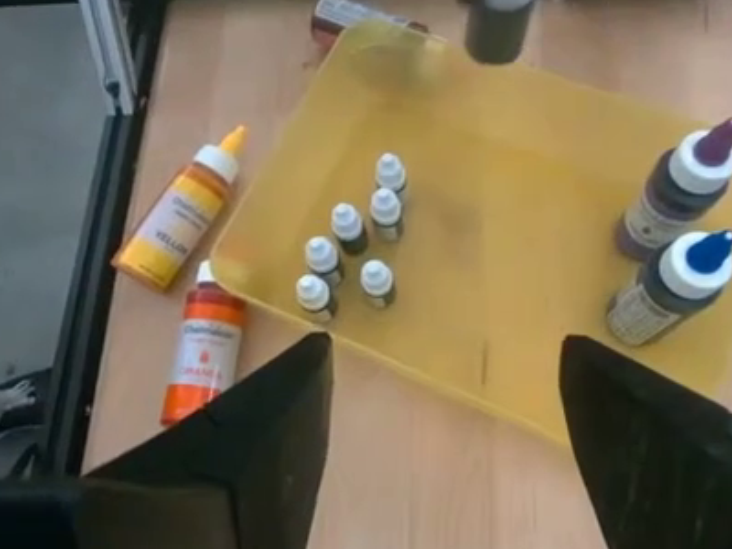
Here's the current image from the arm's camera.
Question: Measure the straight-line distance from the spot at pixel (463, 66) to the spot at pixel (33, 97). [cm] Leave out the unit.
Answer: 152.3

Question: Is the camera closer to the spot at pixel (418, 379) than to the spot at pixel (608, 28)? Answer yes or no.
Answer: Yes.

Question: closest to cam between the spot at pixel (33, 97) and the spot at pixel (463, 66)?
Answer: spot at pixel (463, 66)

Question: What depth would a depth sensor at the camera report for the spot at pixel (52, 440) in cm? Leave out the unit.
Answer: 35.0

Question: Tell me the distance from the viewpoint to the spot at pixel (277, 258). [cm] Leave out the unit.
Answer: 36.2

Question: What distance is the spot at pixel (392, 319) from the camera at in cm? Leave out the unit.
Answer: 35.3

